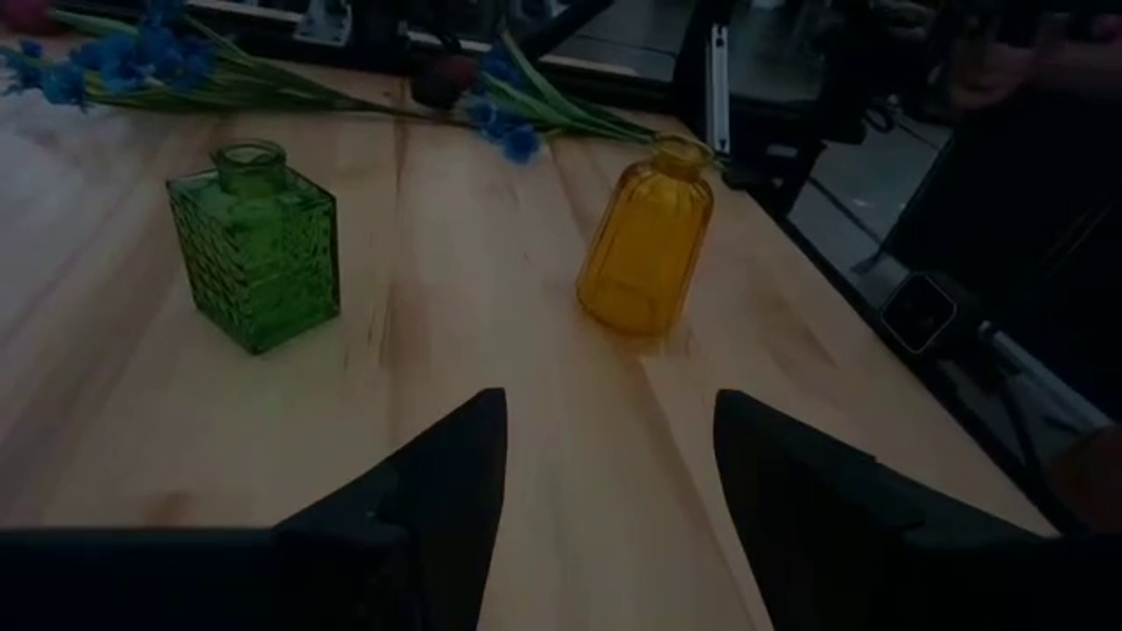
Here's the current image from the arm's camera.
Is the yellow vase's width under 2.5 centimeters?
No.
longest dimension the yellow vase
11.4 centimeters.
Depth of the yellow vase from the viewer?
32.9 centimeters.
